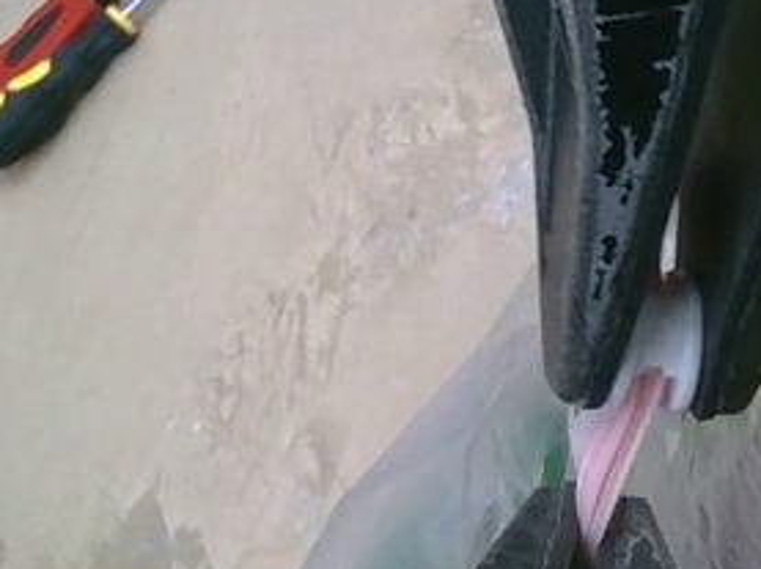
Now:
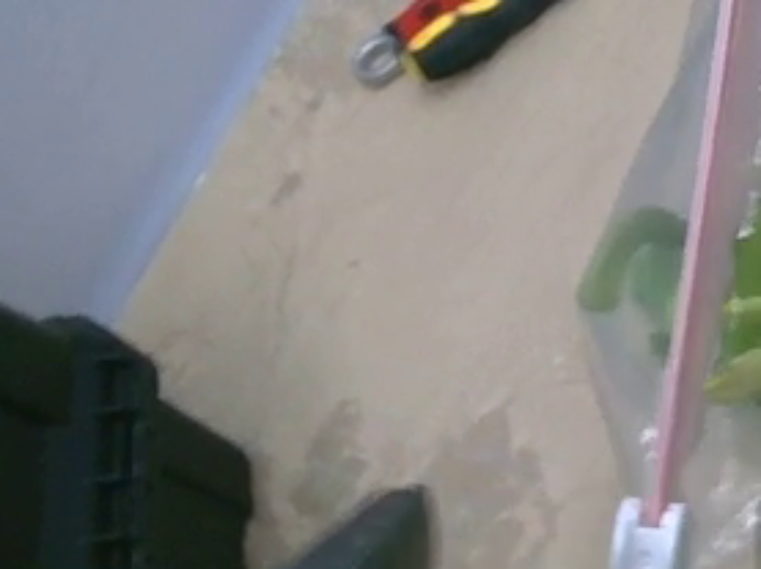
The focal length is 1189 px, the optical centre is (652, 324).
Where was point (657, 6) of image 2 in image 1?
[222, 35]
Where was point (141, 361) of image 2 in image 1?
out of view
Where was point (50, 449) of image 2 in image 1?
out of view
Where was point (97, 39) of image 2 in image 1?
out of view
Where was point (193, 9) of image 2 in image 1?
out of view
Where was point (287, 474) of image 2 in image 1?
out of view
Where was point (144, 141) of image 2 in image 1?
out of view
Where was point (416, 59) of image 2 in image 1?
out of view
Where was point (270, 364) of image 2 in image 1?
out of view
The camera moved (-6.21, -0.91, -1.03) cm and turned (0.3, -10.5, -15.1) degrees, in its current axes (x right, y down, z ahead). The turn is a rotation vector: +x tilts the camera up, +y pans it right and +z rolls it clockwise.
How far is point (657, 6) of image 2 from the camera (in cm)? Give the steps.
Same point in image 1: (222, 35)
Lens distortion: small
With the camera's turn undone = (222, 35) rotated by (-0.3, 10.5, 15.1) degrees = (537, -17)
Shift in x = 537 − 657 = -120 px
Pixels from centre = 537 − 652 = -115 px
Depth = (focal length × move right − pixels from centre × move ahead) / shift = (1189 × (-6.21) − (-115) × (-1.03)) / (-120) = (-7383.69 − 118.45) / (-120) = -7502.14 / (-120) = 62.5 cm
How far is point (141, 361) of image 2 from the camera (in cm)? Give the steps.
Same point in image 1: out of view, so can't triangulate
Depth by eye ≈ 49.5 cm
